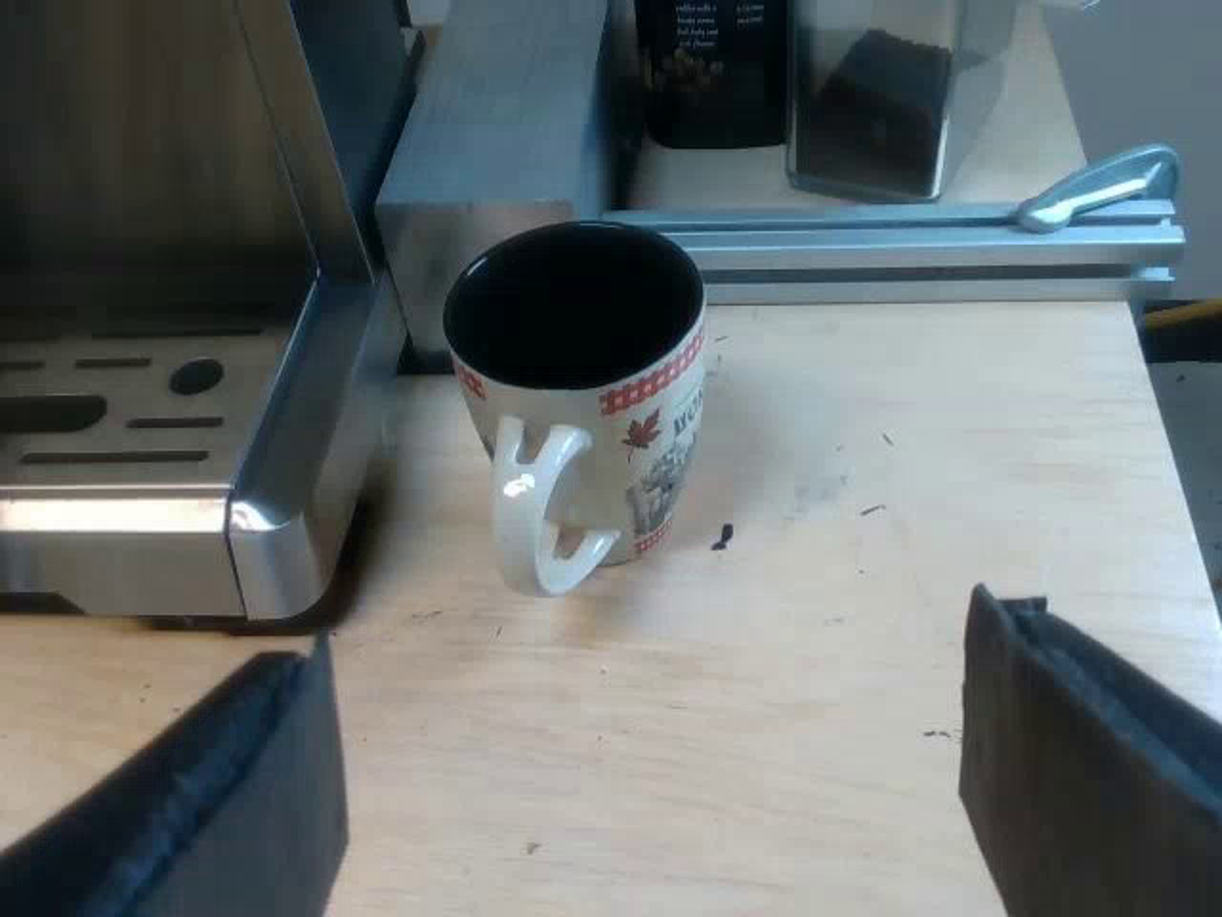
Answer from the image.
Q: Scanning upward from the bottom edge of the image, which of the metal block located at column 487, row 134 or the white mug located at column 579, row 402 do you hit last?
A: the metal block
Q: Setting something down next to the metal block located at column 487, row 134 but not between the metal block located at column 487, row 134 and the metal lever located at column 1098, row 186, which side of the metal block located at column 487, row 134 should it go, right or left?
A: left
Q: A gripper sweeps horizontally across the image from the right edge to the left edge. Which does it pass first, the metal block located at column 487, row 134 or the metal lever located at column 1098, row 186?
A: the metal lever
